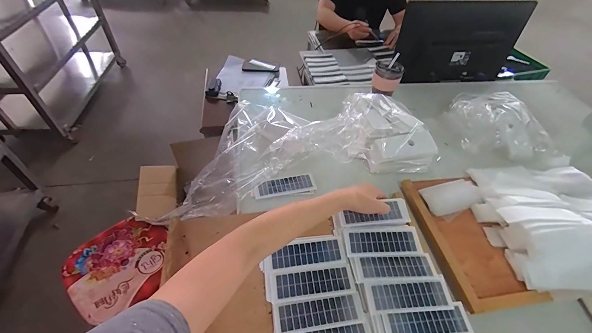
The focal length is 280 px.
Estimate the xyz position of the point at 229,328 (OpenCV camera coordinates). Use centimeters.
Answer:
(-10.8, 26.2, 45.7)

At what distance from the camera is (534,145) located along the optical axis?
76.3 centimetres

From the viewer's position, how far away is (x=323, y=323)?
0.450 m

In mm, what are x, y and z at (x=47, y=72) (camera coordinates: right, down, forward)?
(-1249, -473, 1455)

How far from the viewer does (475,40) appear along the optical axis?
39.17 inches

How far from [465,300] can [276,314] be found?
13.17 inches

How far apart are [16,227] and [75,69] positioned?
3.425ft

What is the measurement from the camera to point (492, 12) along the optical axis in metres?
0.948

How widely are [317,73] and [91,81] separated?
1.760 meters

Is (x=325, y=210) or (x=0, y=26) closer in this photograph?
(x=325, y=210)

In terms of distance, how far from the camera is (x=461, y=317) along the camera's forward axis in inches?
18.29

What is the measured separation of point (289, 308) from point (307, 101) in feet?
2.161

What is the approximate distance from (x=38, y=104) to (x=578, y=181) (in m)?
2.297

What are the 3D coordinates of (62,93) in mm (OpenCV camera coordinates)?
(-1493, -468, 1852)

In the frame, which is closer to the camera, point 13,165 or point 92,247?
point 92,247

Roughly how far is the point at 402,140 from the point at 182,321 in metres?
0.580

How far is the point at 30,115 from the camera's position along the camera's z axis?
1.627m

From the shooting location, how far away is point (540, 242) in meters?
0.515

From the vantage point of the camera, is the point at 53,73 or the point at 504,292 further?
the point at 53,73

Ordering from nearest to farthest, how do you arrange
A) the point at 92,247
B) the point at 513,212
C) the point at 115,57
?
the point at 513,212 → the point at 92,247 → the point at 115,57

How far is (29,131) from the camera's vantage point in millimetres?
1596

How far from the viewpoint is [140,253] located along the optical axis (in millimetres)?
875

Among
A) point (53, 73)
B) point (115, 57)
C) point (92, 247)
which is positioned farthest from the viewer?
point (115, 57)
